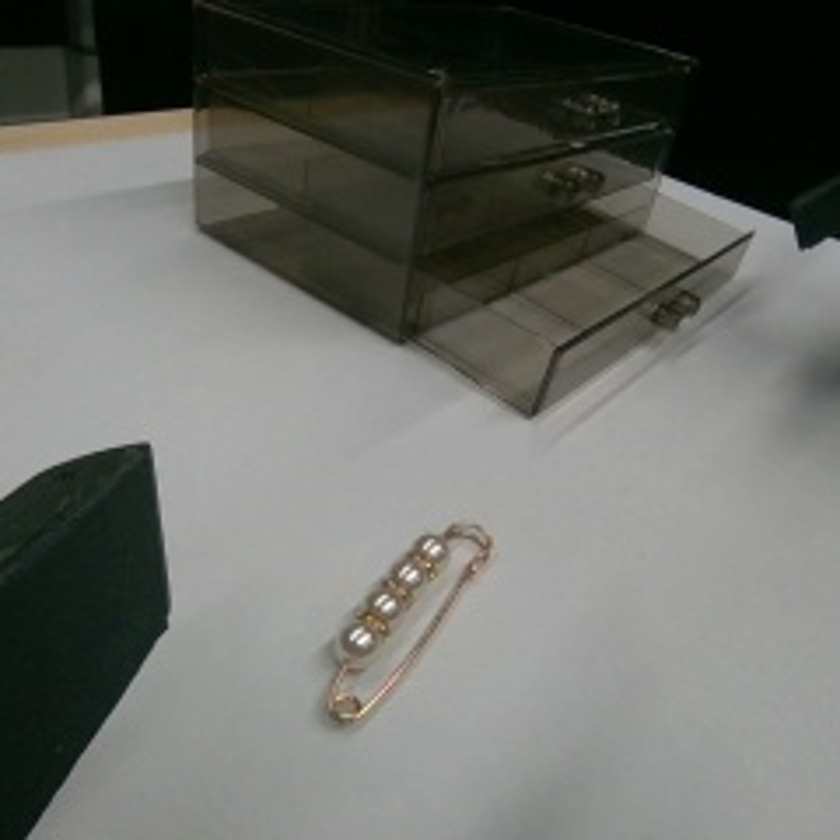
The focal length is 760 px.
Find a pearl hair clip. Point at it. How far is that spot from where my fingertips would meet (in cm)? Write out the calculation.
Where the fingertips would meet: pixel (530, 470), depth ≈ 11.4 cm
Pearl hair clip: pixel (379, 617), depth ≈ 19.9 cm
Ahead = object depth − fingertip depth = 19.9 − 11.4 = 8.5 cm
Right of the fingertips ≈ -3.2 cm
Down from the fingertips ≈ 4.4 cm
Total distance = √(ahead² + right² + down²) = √(8.5² + (-3.2)² + 4.4²) = 10.1 cm
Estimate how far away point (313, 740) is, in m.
0.176
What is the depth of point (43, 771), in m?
0.068
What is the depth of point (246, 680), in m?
0.185
